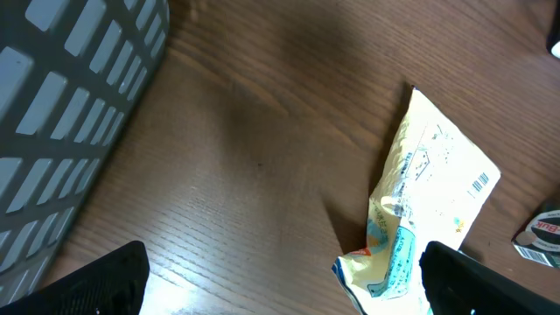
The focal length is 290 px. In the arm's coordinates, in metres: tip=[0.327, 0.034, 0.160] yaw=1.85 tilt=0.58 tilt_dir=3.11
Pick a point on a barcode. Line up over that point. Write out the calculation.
Barcode: at (531, 255)
Where the gripper would land: (244, 210)
Offset right in the image ≈ 0.311 m
Offset up in the image ≈ -0.052 m
Image right, in the arm's axes = (cos(yaw), sin(yaw)) = (cos(1.85), sin(1.85)) = (-0.276, 0.961)
Image up, in the arm's axes = (-sin(yaw), cos(yaw)) = (-0.961, -0.276)
Move = offset right × image right + offset up × image up = 0.311 × (-0.276, 0.961) + (-0.052) × (-0.961, -0.276) = (-0.036, 0.313) m
New position = tip + move = (0.327, 0.034) + (-0.036, 0.313) = (0.291, 0.347) m
Distance to move = √((-0.036)² + 0.313²) = 0.315 m
Lined up to begin with (within 0.02 m)? 0.315 ≥ 0.02, so no
